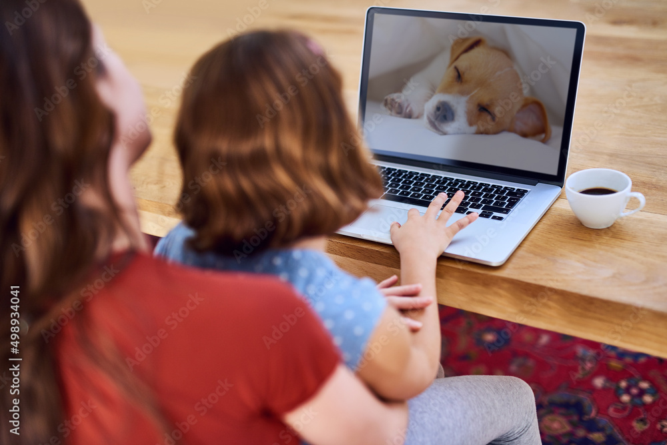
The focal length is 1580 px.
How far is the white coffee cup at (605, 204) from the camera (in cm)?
236.6
